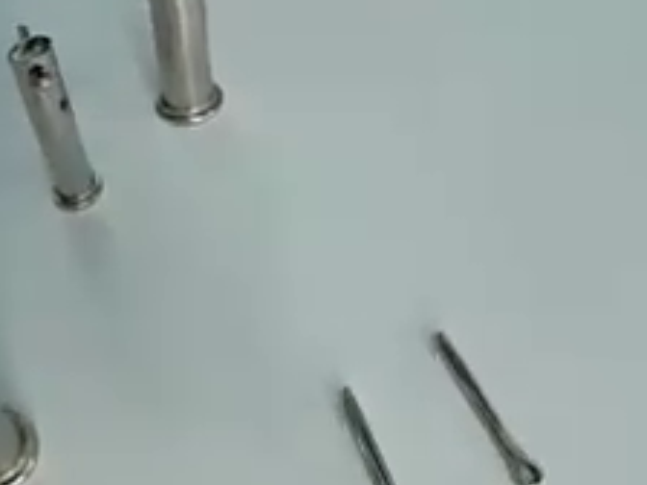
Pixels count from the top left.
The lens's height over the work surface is 158 millimeters.
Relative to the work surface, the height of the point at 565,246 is 0 millimeters.
